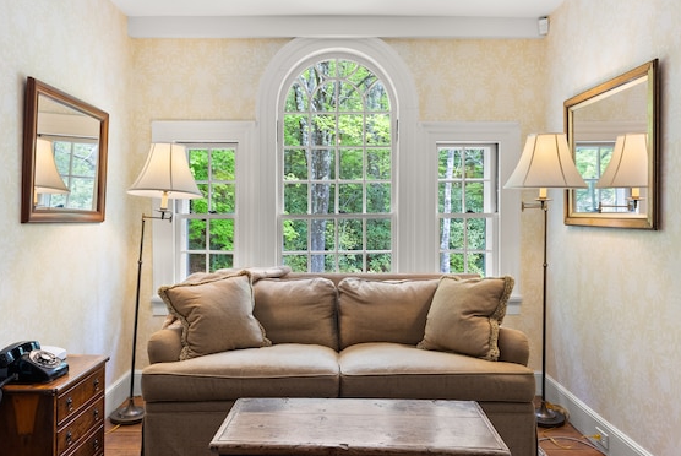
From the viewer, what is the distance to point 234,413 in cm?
202

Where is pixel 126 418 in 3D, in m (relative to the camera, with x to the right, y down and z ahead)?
(-1.36, 1.21, 3.22)

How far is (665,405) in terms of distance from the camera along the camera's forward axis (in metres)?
2.35

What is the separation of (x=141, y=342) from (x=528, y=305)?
2.88 metres

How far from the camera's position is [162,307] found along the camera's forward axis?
12.4ft

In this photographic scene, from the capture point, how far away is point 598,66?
120 inches

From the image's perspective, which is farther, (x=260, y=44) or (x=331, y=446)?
(x=260, y=44)

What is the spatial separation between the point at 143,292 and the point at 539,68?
336cm

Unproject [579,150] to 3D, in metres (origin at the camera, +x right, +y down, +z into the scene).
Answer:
(1.48, -0.48, 3.19)

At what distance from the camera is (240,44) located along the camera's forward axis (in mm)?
3794

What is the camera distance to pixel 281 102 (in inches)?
152

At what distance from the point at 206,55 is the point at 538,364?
3.35 m

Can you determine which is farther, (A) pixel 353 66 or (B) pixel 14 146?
(A) pixel 353 66

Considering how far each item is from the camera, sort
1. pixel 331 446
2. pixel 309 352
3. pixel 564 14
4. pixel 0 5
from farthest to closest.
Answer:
pixel 564 14, pixel 309 352, pixel 0 5, pixel 331 446

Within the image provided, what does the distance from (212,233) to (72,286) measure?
112cm

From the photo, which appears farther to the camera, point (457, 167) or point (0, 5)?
point (457, 167)

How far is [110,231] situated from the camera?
3430mm

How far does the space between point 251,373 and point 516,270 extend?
219 centimetres

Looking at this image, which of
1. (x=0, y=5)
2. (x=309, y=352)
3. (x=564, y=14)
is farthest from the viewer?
(x=564, y=14)

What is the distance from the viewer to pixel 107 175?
3.32 metres

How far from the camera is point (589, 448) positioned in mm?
2881

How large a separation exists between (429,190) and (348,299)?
3.75 feet

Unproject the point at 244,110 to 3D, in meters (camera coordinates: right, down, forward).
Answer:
(-0.71, -0.86, 3.80)
